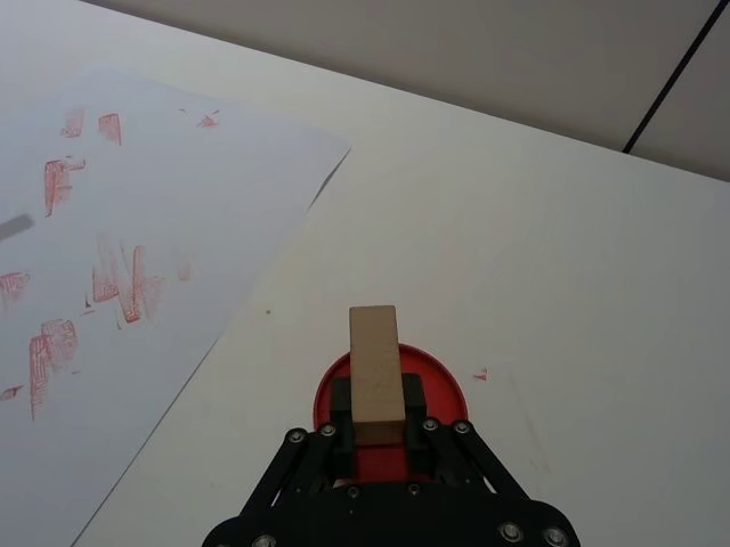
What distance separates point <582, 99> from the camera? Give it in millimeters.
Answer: 342 millimeters
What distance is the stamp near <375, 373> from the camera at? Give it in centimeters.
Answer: 15.8 centimeters
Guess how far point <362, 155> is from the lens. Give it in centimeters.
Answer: 29.4 centimeters
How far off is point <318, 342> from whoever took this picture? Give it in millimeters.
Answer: 215 millimeters
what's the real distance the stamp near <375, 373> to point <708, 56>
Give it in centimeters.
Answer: 32.4 centimeters
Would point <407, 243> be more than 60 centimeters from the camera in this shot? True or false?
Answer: False
